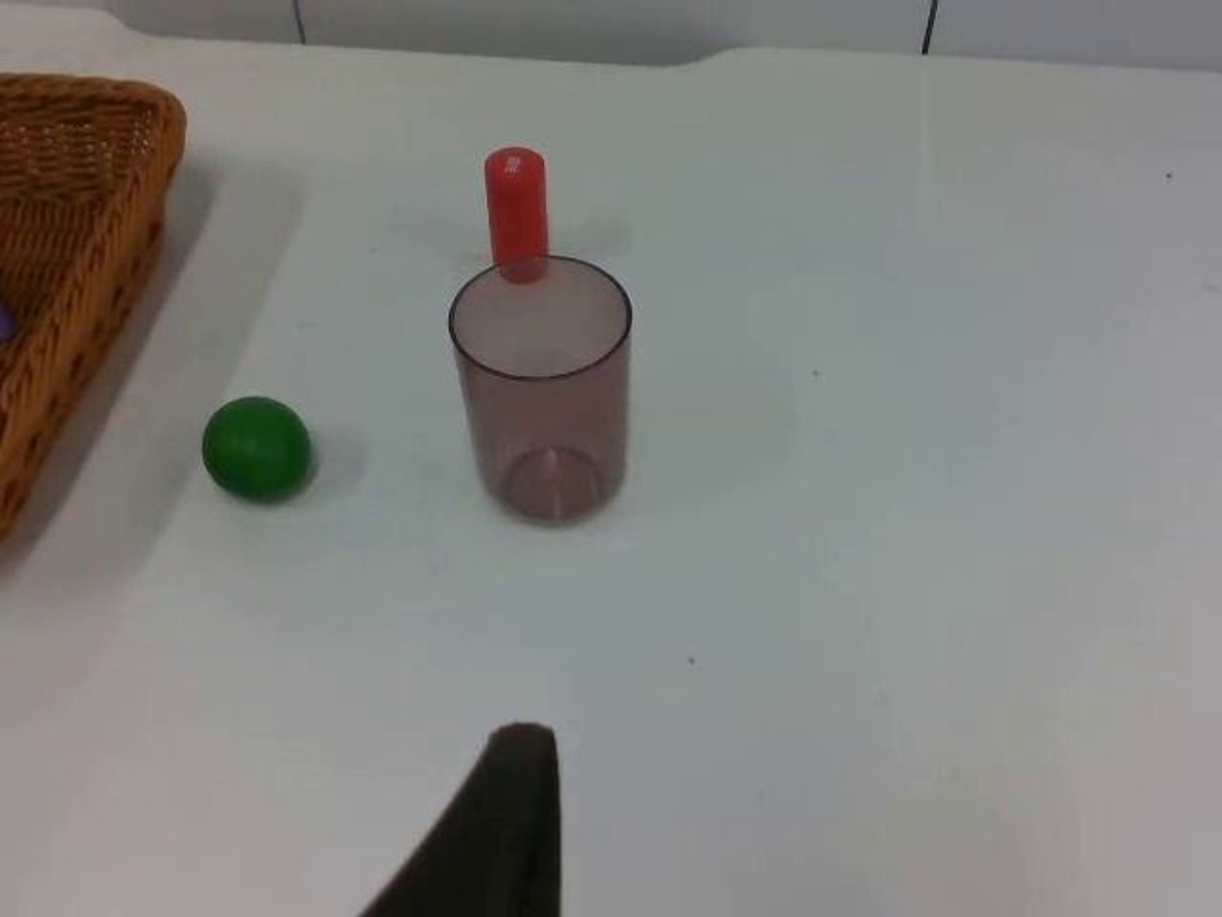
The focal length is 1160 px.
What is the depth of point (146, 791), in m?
0.42
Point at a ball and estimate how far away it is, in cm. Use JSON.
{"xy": [258, 449], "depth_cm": 48.1}
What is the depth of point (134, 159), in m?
0.61
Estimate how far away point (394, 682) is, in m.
0.45
